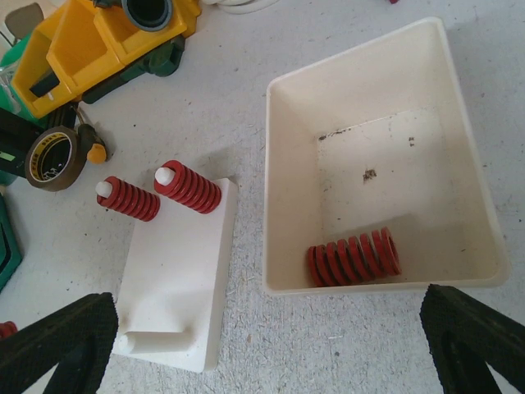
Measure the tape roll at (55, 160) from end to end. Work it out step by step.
True size ≈ 9.7 cm
Endpoints: (39, 188), (72, 130)
Size in the image = sqrt((72 - 39)^2 + (188 - 130)^2) = 67 px
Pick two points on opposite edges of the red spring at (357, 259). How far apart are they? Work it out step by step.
True size ≈ 5.2 cm
Endpoints: (310, 272), (395, 250)
Size in the image = sqrt((395 - 310)^2 + (272 - 250)^2) = 88 px
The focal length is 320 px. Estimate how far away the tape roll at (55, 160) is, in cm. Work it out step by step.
Depth = focal length * true size / size in the image = 320 * 9.7 / 67 = 46.3 cm
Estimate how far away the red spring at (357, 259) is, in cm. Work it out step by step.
Depth = focal length * true size / size in the image = 320 * 5.2 / 88 = 18.9 cm
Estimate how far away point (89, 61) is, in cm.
52.5
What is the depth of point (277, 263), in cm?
17.9
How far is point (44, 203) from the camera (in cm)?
49.6
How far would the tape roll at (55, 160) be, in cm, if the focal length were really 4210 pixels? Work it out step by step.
Depth = focal length * true size / size in the image = 4210 * 9.7 / 67 = 609.5 cm
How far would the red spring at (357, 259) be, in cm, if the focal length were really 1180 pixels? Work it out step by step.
Depth = focal length * true size / size in the image = 1180 * 5.2 / 88 = 69.7 cm
